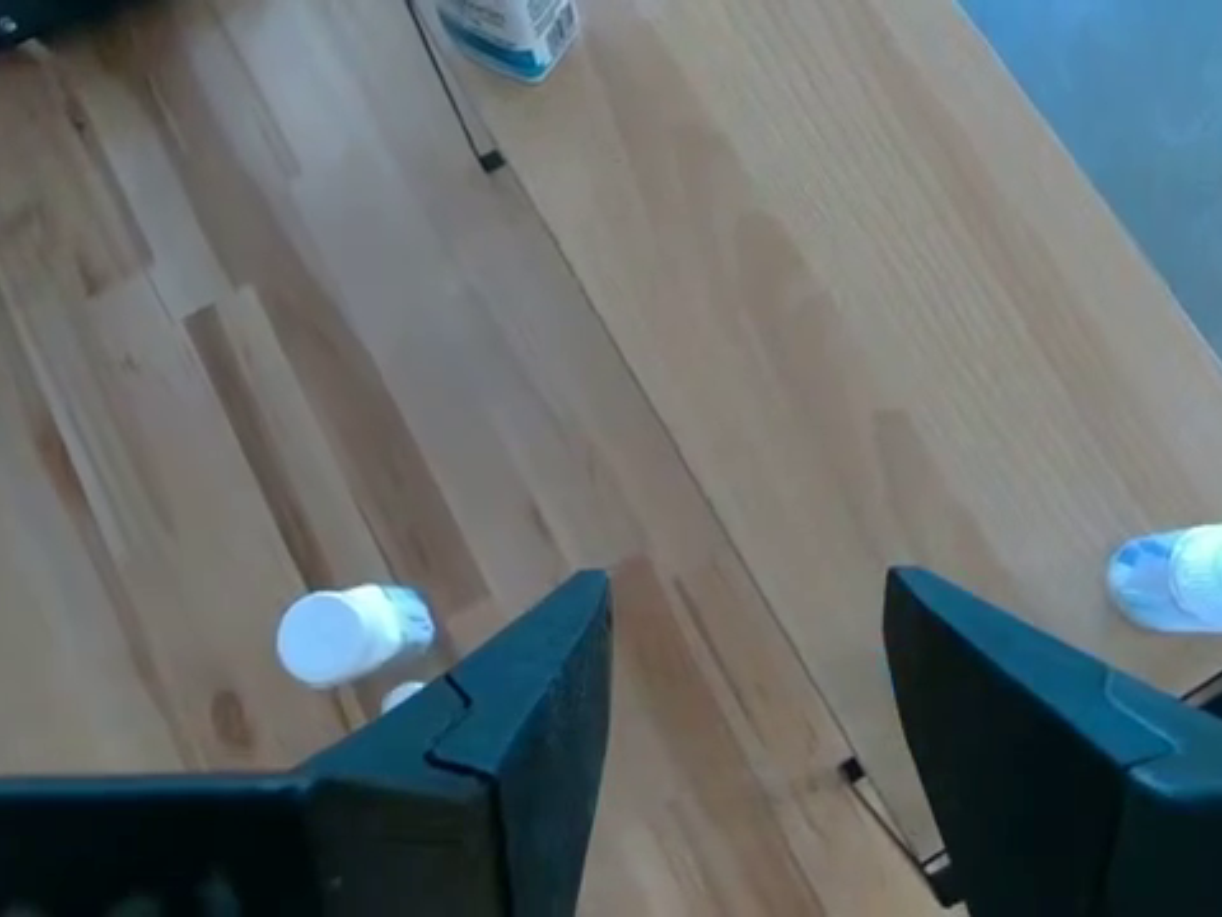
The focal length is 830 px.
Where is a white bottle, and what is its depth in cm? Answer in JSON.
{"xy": [1207, 576], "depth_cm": 24.6}
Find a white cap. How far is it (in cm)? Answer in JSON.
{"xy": [352, 627], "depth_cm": 36.2}
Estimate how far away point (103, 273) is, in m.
0.48
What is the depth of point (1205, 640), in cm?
29.2
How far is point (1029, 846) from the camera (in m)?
0.07
